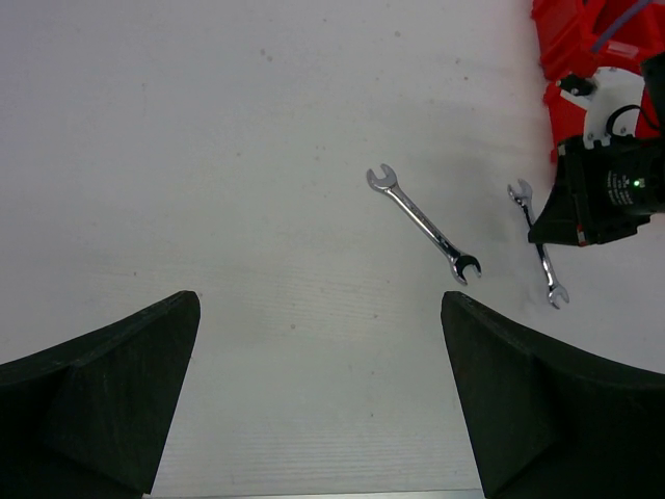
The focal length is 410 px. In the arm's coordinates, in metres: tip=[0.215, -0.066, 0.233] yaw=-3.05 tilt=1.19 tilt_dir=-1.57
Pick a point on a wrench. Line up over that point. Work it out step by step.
Wrench: at (460, 260)
Going straight down, the gripper lands at: (271, 346)
Offset right in the image ≈ 0.206 m
Offset up in the image ≈ 0.098 m
Image right, in the arm's axes = (cos(yaw), sin(yaw)) = (cos(-3.05), sin(-3.05)) = (-0.996, -0.091)
Image up, in the arm's axes = (-sin(yaw), cos(yaw)) = (0.091, -0.996)
Move = offset right × image right + offset up × image up = 0.206 × (-0.996, -0.091) + 0.098 × (0.091, -0.996) = (-0.196, -0.116) m
Goal = tip + move = (0.215, -0.066) + (-0.196, -0.116) = (0.019, -0.182) m
Length of the move = √((-0.196)² + (-0.116)²) = 0.228 m
Lined up already (within 0.02 m)? 0.228 ≥ 0.02, so no
